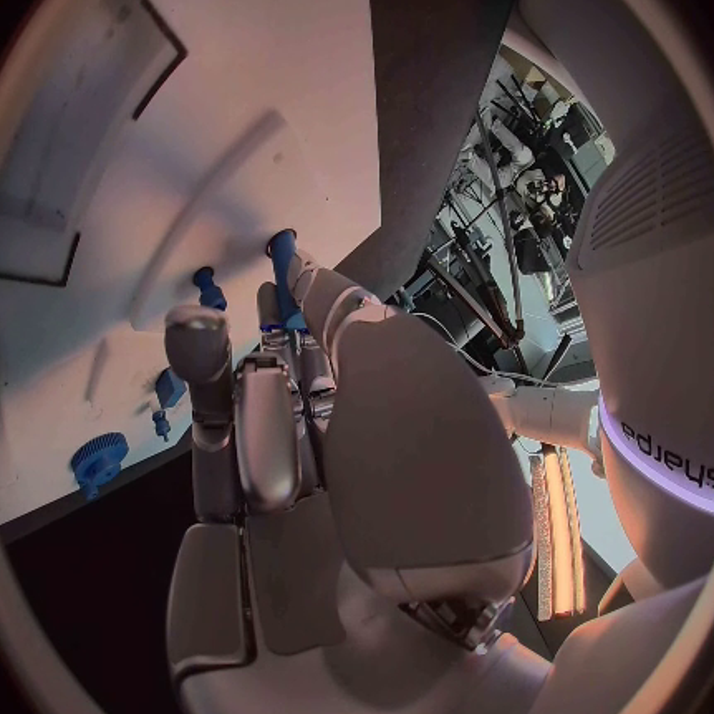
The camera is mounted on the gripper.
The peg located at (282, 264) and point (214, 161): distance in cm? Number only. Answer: 5.9
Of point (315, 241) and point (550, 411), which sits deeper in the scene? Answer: point (550, 411)
